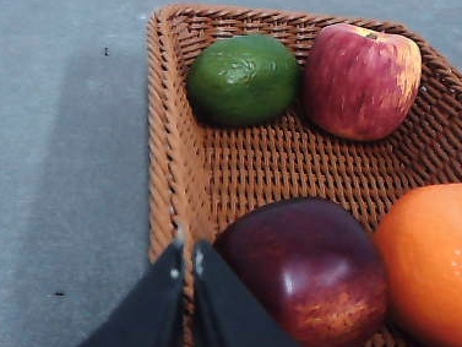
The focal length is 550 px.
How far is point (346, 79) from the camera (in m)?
0.33
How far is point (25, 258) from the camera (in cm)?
27.0
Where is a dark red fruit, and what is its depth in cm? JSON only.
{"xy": [313, 271], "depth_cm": 19.2}
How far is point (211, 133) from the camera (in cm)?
35.7
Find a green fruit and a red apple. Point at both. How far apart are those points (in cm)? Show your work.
Green fruit: pixel (243, 80), depth ≈ 33.4 cm
Red apple: pixel (362, 80), depth ≈ 33.0 cm
Gap in the image plane ≈ 7.0 cm
Depth gap = 33.4 − 33.0 = 0.4 cm
Straight-line distance = √(gap in the image plane² + depth gap²) = √(7.0² + 0.4²) = 7.0 cm
